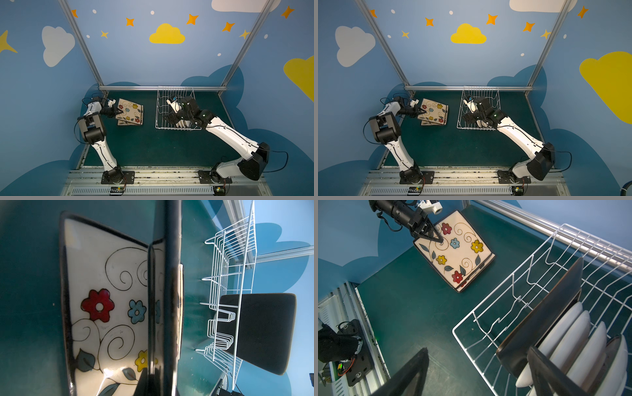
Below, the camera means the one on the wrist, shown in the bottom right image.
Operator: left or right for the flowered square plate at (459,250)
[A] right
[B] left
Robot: [B] left
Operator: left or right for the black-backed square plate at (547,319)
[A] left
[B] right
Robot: [B] right
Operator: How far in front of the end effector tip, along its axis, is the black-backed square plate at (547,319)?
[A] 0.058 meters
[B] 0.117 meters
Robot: [A] 0.058 meters
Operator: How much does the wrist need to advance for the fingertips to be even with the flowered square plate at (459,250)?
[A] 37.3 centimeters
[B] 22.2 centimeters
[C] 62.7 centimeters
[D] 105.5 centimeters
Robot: [A] 37.3 centimeters
